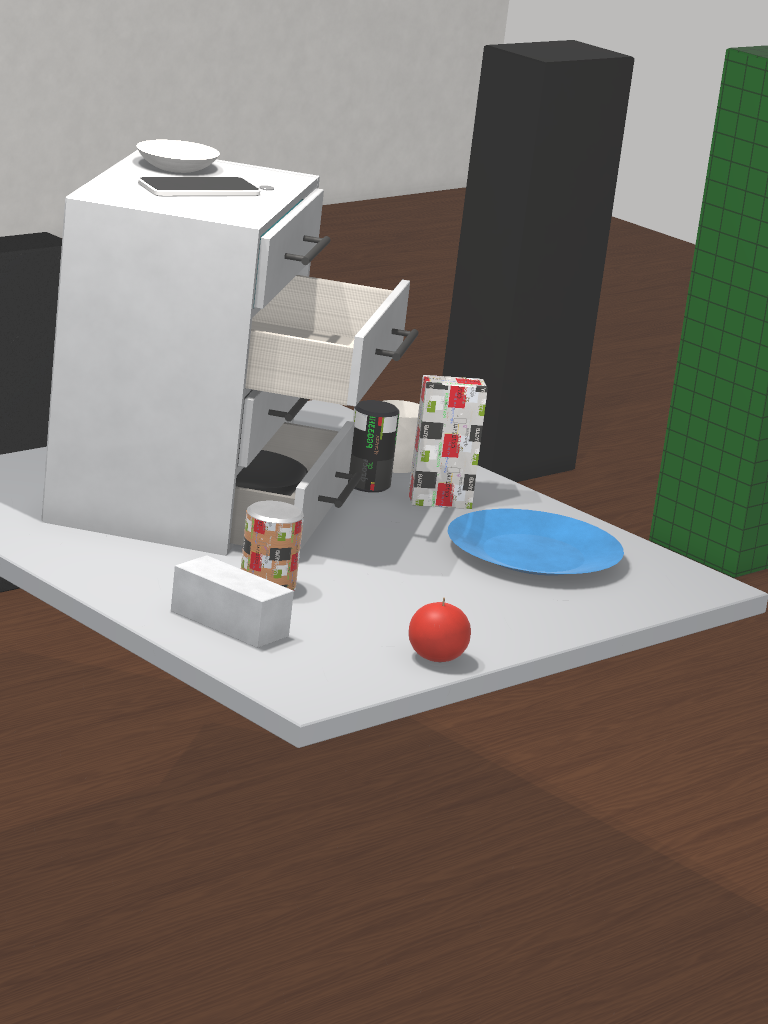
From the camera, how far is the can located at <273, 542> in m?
3.44
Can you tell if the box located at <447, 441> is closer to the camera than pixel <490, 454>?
yes
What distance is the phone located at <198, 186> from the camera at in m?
3.59
